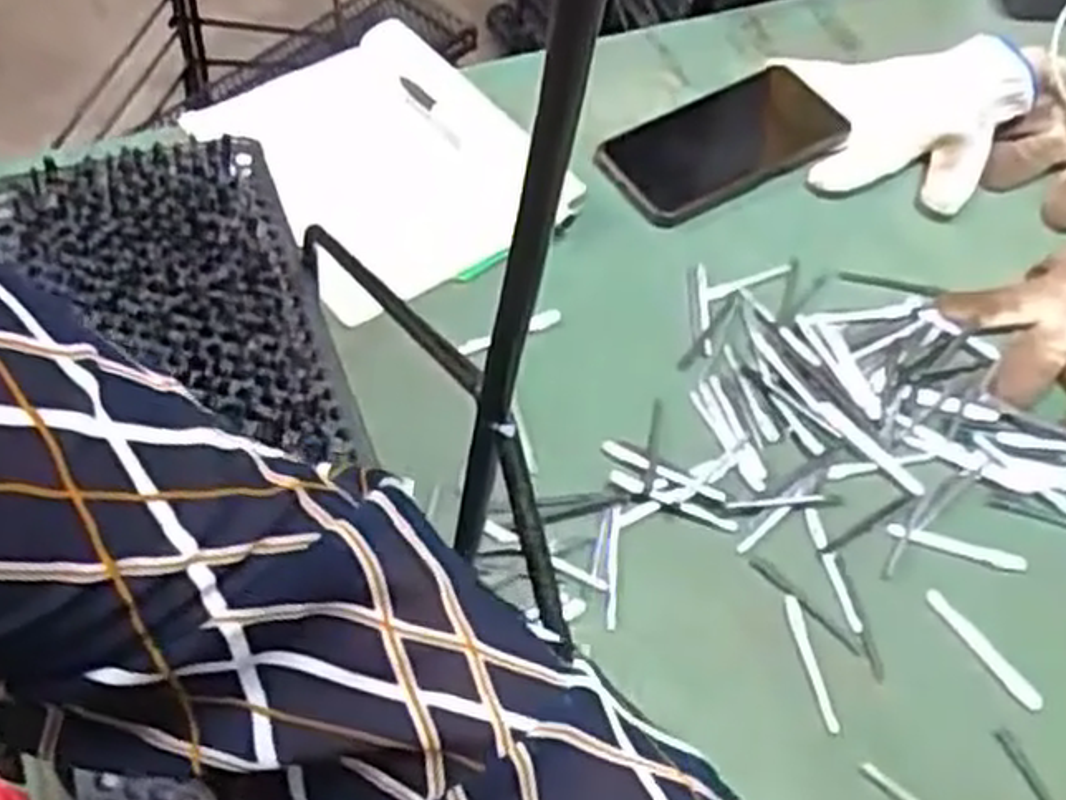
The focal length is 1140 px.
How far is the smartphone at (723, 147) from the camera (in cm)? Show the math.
Edges: (622, 192), (822, 98)
Real span parallel to the image plane ≈ 14.4 cm
Span in pixels = √((822 - 622)² + (192 - 98)²) = 221 px
Distance from the camera = focal length × real span / span in pixels = 1140 × 14.4 / 221 = 74.3 cm
